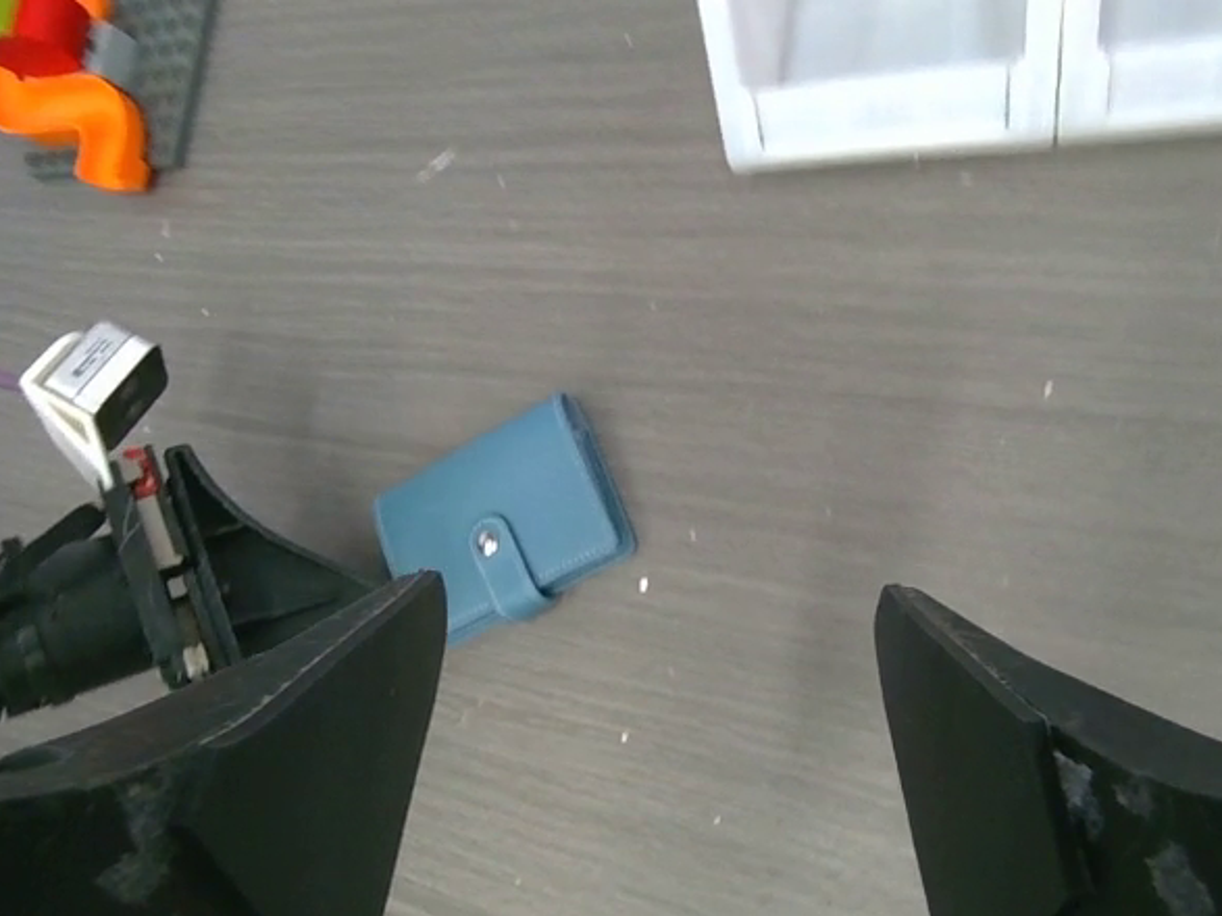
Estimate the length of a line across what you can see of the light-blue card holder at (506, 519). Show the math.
True size ≈ 7.8 cm
Edge pixels: (462, 446), (548, 605)
Size in the image = sqrt((548 - 462)^2 + (605 - 446)^2) = 181 px
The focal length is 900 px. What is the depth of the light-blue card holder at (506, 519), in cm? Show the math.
Distance = focal length * true size / size in the image = 900 * 7.8 / 181 = 38.8 cm
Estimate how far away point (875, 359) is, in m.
0.353
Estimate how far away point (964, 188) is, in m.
0.350
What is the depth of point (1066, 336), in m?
0.328
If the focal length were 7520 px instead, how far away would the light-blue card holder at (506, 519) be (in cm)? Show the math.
Distance = focal length * true size / size in the image = 7520 * 7.8 / 181 = 324.1 cm
